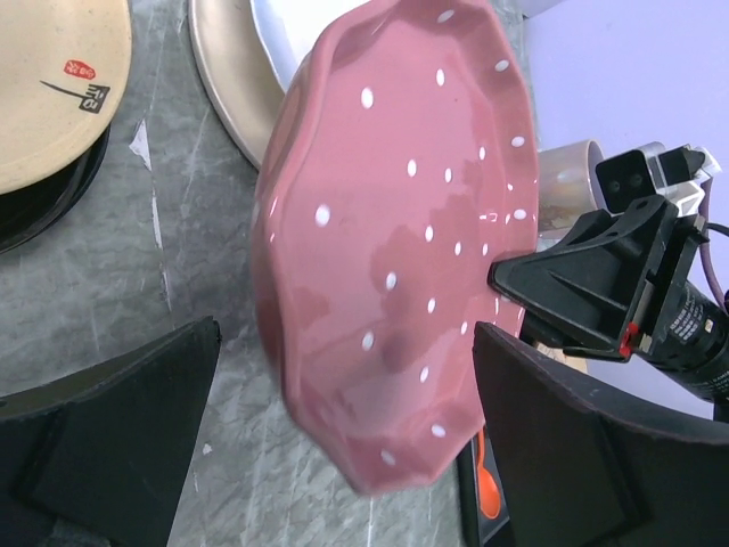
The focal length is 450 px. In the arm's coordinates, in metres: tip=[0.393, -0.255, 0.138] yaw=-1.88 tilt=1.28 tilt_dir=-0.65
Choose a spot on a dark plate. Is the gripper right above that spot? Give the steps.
Dark plate: at (31, 210)
Where the gripper would land: (339, 329)
Error right in the picture ≈ -0.076 m
Error up in the picture ≈ 0.043 m
Picture right, in the arm's axes = (cos(yaw), sin(yaw)) = (cos(-1.88), sin(-1.88)) = (-0.304, -0.953)
Picture up, in the arm's axes = (-sin(yaw), cos(yaw)) = (0.953, -0.304)
Move = error right · picture right + error up · picture up = -0.076 · (-0.304, -0.953) + 0.043 · (0.953, -0.304) = (0.064, 0.059) m
Target = tip + move = (0.393, -0.255) + (0.064, 0.059) = (0.457, -0.196) m
Distance to move = √(0.064² + 0.059²) = 0.087 m
Lined up (within 0.02 m)? 0.087 ≥ 0.02, so no
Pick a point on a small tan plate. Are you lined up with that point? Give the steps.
Small tan plate: at (66, 48)
Where the gripper would land: (339, 329)
Error right in the picture ≈ -0.076 m
Error up in the picture ≈ 0.112 m
Picture right, in the arm's axes = (cos(yaw), sin(yaw)) = (cos(-1.88), sin(-1.88)) = (-0.304, -0.953)
Picture up, in the arm's axes = (-sin(yaw), cos(yaw)) = (0.953, -0.304)
Move = error right · picture right + error up · picture up = -0.076 · (-0.304, -0.953) + 0.112 · (0.953, -0.304) = (0.130, 0.038) m
Target = tip + move = (0.393, -0.255) + (0.130, 0.038) = (0.523, -0.217) m
Distance to move = √(0.130² + 0.038²) = 0.135 m
Lined up (within 0.02 m)? 0.135 ≥ 0.02, so no
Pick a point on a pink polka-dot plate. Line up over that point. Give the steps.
Pink polka-dot plate: at (395, 188)
Where the gripper would land: (339, 329)
Error right in the picture ≈ 0.014 m
Error up in the picture ≈ 0.054 m
Picture right, in the arm's axes = (cos(yaw), sin(yaw)) = (cos(-1.88), sin(-1.88)) = (-0.304, -0.953)
Picture up, in the arm's axes = (-sin(yaw), cos(yaw)) = (0.953, -0.304)
Move = error right · picture right + error up · picture up = 0.014 · (-0.304, -0.953) + 0.054 · (0.953, -0.304) = (0.047, -0.030) m
Target = tip + move = (0.393, -0.255) + (0.047, -0.030) = (0.440, -0.285) m
Distance to move = √(0.047² + (-0.030)²) = 0.056 m
Lined up before the move (within 0.02 m)? 0.056 ≥ 0.02, so no
